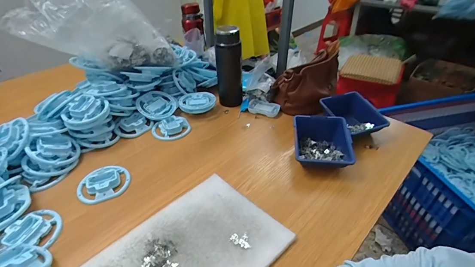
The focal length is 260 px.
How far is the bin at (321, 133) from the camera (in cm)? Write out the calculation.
Edges: (294, 141), (352, 141)
Physical span ≈ 13.2 cm
Apparent span = 352 − 294 = 58 px
Depth = focal length × physical span / apparent span = 260 × 13.2 / 58 = 59.2 cm
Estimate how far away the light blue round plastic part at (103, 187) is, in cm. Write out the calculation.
Edges: (76, 194), (131, 175)
Physical span ≈ 12.3 cm
Apparent span = √((131 − 76)² + (194 − 175)²) = 58 px
Depth = focal length × physical span / apparent span = 260 × 12.3 / 58 = 55.1 cm
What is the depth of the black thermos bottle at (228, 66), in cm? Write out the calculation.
Edges: (227, 25), (229, 107)
Physical span ≈ 23.8 cm
Apparent span = √((229 − 227)² + (107 − 25)²) = 82 px
Depth = focal length × physical span / apparent span = 260 × 23.8 / 82 = 75.5 cm
